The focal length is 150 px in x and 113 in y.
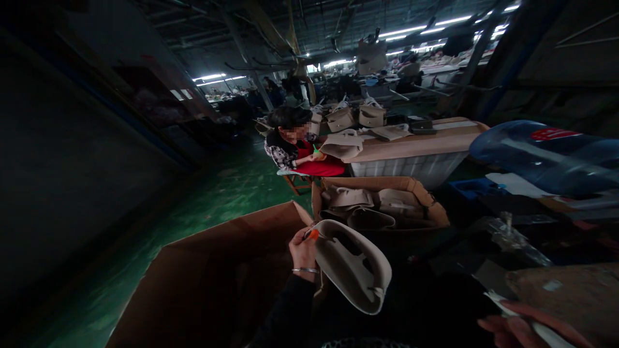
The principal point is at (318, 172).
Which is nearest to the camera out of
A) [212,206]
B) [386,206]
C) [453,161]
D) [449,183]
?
[386,206]

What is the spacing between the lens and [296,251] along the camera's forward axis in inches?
14.57

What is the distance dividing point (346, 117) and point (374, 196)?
3.165 feet

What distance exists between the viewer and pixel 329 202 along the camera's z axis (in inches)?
41.69

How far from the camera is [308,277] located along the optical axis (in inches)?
13.07

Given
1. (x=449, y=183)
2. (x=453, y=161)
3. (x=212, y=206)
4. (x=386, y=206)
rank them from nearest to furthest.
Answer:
1. (x=386, y=206)
2. (x=453, y=161)
3. (x=449, y=183)
4. (x=212, y=206)

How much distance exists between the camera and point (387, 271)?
0.337 m

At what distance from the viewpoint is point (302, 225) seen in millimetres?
826

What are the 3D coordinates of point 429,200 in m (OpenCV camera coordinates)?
(0.609, 0.205, 0.830)

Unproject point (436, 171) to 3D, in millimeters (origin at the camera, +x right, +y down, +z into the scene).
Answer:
(841, -2, 1075)

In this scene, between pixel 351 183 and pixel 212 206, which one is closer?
pixel 351 183

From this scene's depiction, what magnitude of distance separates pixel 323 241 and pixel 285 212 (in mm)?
309

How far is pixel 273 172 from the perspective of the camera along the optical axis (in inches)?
73.97

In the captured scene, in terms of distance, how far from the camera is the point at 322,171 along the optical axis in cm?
106.9

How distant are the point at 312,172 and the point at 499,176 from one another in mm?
1488

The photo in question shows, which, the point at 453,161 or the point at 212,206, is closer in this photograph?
the point at 453,161

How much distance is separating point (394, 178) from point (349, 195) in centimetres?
34.8

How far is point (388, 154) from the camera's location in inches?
37.52

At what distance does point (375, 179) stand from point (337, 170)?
28.1 cm

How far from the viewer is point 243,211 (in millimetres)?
1486

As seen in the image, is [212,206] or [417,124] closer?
[417,124]

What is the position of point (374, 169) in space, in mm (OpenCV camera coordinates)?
(384, -21, 1039)

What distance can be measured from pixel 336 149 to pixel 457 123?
93.7 centimetres
